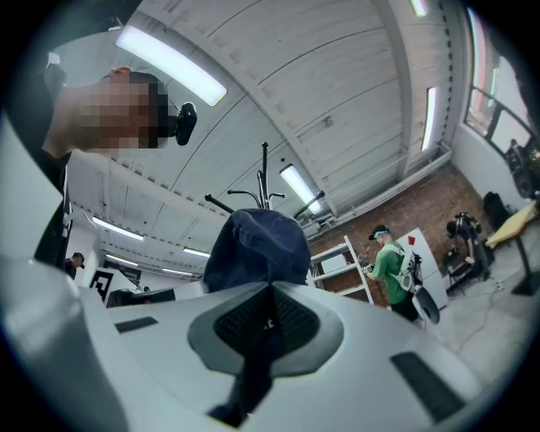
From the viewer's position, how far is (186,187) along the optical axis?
1810mm

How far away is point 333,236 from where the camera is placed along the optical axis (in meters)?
3.045

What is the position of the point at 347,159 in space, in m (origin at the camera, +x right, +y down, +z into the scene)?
(1.295, -1.018, 1.876)

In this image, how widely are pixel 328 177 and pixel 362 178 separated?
34.47 inches

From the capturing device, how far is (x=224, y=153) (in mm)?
1517

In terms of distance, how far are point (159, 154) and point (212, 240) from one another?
2489mm

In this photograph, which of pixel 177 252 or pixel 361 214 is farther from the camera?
pixel 177 252

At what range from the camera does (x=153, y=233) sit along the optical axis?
2.576 m

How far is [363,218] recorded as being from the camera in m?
2.740

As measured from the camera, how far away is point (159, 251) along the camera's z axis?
3417mm

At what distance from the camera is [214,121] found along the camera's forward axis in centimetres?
117.6

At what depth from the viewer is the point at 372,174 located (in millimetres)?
2182

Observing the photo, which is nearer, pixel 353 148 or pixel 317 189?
pixel 353 148

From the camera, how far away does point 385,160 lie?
6.345 feet

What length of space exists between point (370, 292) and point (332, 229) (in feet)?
5.644

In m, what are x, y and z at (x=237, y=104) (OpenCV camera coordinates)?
(-0.359, -1.237, 1.073)

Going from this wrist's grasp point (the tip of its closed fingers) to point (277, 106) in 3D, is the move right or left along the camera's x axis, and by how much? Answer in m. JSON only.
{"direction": "right", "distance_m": 0.075}

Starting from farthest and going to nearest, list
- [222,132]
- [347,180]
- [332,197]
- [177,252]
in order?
1. [177,252]
2. [332,197]
3. [347,180]
4. [222,132]

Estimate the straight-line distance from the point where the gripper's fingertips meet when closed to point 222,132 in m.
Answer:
1.709

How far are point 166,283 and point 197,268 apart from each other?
69.31 inches

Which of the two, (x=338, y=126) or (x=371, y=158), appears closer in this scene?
(x=338, y=126)

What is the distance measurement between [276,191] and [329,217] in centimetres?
150.9

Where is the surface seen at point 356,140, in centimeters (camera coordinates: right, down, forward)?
(132.4, -122.9, 158.2)

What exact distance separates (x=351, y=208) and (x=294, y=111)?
242.3 centimetres

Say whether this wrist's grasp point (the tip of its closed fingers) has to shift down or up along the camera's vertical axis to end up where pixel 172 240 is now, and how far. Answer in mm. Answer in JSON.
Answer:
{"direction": "down", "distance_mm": 537}

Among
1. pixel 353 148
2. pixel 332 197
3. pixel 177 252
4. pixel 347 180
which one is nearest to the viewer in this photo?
pixel 353 148

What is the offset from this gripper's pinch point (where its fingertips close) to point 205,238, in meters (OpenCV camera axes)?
(-1.754, 0.451, 3.093)
